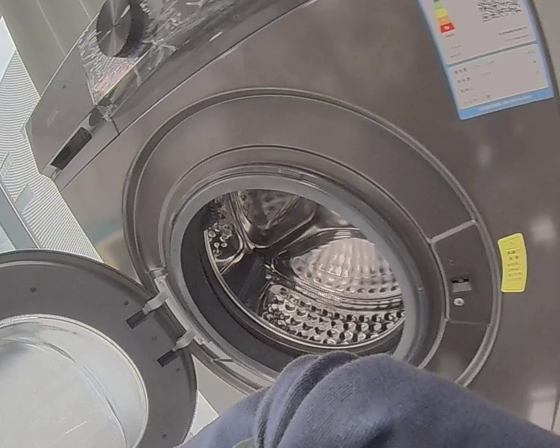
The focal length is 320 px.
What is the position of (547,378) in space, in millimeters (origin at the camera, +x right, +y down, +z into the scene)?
(275, 146, 249)

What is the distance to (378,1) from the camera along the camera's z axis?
19.0cm

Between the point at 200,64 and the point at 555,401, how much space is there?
0.484 m

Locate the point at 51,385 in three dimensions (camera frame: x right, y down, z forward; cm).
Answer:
(-30.2, 20.3, 33.2)

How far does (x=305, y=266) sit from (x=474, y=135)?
1.720 feet

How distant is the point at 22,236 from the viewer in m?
2.187

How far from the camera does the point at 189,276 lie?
429mm

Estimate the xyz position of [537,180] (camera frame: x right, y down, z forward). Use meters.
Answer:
(0.181, -0.036, 0.196)

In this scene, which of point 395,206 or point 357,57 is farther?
point 395,206

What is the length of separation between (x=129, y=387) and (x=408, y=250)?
1.334ft

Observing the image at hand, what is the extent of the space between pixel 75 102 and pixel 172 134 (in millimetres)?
140

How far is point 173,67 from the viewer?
26.7cm

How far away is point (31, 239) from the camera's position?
2.227 meters

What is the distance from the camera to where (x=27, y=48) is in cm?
96.8

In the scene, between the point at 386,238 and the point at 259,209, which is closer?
the point at 386,238

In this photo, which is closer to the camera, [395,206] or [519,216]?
[519,216]

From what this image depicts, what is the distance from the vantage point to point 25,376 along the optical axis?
326mm

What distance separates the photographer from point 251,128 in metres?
0.282

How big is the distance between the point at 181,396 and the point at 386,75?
0.489 meters

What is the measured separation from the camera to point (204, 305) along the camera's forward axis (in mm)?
451

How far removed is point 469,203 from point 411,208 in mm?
45

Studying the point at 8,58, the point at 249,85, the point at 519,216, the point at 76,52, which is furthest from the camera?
the point at 8,58

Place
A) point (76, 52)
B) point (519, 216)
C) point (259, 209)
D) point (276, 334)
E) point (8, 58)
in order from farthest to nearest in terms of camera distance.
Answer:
point (8, 58) → point (259, 209) → point (276, 334) → point (76, 52) → point (519, 216)
